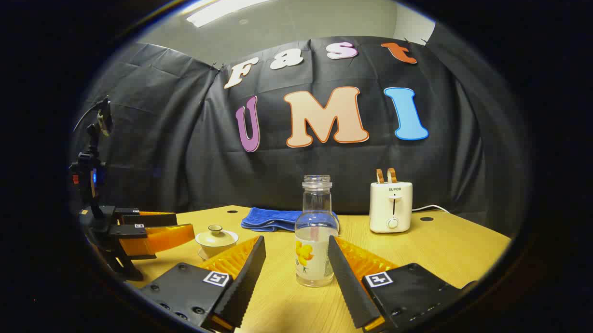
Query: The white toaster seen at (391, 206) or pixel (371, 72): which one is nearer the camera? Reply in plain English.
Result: Pretty sure it's the white toaster seen at (391, 206).
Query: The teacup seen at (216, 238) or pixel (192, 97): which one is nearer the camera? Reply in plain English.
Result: Pretty sure it's the teacup seen at (216, 238).
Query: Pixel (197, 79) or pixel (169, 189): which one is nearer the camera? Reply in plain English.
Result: Pretty sure it's pixel (169, 189).
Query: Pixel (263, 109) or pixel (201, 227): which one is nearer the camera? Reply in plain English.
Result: Pretty sure it's pixel (201, 227).
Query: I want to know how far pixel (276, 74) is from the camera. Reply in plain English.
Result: 804mm, roughly.
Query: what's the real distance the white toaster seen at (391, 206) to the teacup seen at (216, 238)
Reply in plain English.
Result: The distance is about 406mm.
